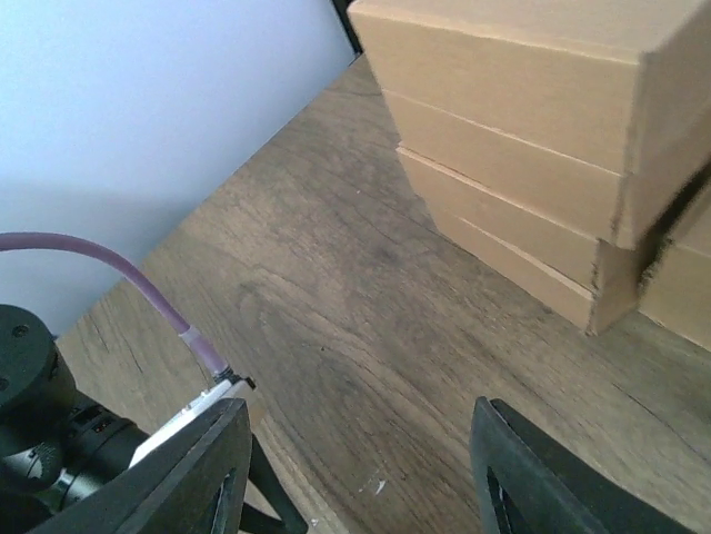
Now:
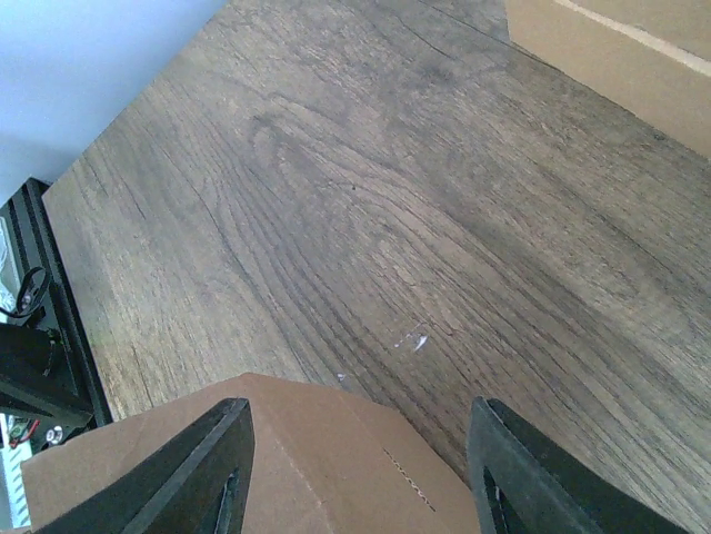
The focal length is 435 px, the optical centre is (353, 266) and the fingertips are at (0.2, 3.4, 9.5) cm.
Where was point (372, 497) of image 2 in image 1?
out of view
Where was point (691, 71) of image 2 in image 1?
[550, 276]
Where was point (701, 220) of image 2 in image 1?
[583, 378]
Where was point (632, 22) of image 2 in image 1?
[509, 241]
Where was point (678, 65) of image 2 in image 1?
[542, 271]
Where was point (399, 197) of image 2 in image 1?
[359, 357]
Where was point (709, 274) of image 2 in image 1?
[592, 421]
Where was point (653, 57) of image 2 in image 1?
[527, 263]
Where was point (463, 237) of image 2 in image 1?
[410, 392]
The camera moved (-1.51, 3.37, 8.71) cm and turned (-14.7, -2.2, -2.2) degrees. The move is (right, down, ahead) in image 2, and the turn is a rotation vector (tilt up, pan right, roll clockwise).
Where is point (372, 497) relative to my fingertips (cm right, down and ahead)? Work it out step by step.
In image 1: out of view, so can't triangulate
Estimated depth ≈ 15.0 cm
Right of the camera = (x - centre x) * depth / focal length = (372 - 353) * 15.0 / 435 = 0.7 cm
Down from the camera = (y - centre y) * depth / focal length = (497 - 266) * 15.0 / 435 = 8.0 cm
Offset = (right, down, depth) - fingertips = (0.7, 8.0, 15.0) - (0.2, 3.4, 9.5) = (0.5, 4.6, 5.5) cm
Between the fingers? no
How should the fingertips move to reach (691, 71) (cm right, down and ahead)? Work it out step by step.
In image 1: (550, 276)
Lens distortion: small
Corrected for the turn = (550, 276) rotated by (14.7, 2.2, 2.2) degrees = (578, 170)
Parallax in x = 578 - 691 = -113 px
Pixels from centre = 578 - 353 = 225 px
Depth = (focal length * move right - pixels from centre * move ahead) / parallax = (435 * (-1.51) - 225 * 8.71) / (-113) = (-656.85 - 1959.75) / (-113) = -2616.6 / (-113) = 23.2 cm
Right of the camera ≈ 18.3 cm
Down from the camera ≈ -10.5 cm
Offset = (right, down, depth) - fingertips = (18.3, -10.5, 23.2) - (0.2, 3.4, 9.5) = (18.1, -13.9, 13.7) cm
Between the fingers? no
